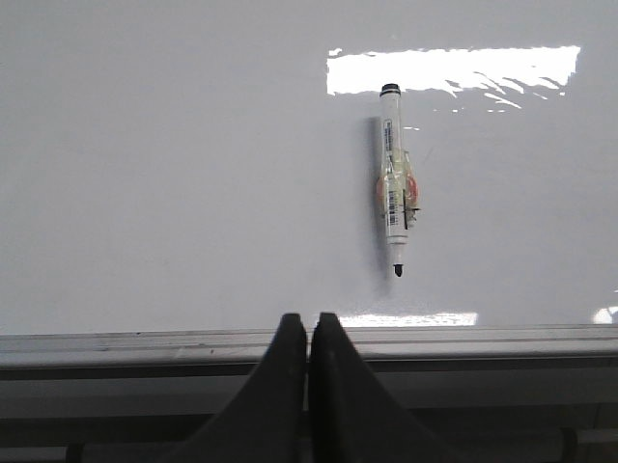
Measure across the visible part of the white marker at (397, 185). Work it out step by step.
Real size: about 13.3 cm
Edge pixels: (397, 86), (397, 276)
Size in pixels = 276 - 86 = 190 px
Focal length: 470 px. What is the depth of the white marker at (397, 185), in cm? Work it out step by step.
Distance = focal length * real size / size in pixels = 470 * 13.3 / 190 = 32.9 cm
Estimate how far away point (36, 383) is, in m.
0.307
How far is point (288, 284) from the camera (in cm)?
32.3
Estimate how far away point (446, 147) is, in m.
0.355
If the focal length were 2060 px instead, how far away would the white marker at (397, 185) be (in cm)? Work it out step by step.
Distance = focal length * real size / size in pixels = 2060 * 13.3 / 190 = 144.2 cm
